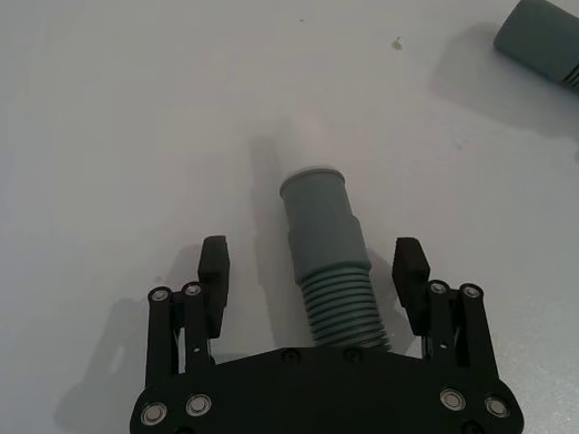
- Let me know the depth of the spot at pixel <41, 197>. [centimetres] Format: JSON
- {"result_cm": 15.0}
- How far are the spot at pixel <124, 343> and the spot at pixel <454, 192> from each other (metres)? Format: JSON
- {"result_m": 0.132}
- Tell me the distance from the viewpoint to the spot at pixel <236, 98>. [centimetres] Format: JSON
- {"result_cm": 17.6}
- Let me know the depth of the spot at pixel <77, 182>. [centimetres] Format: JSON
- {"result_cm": 15.4}
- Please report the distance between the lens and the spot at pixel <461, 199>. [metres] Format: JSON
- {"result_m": 0.172}
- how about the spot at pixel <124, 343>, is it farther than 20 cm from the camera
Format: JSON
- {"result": false}
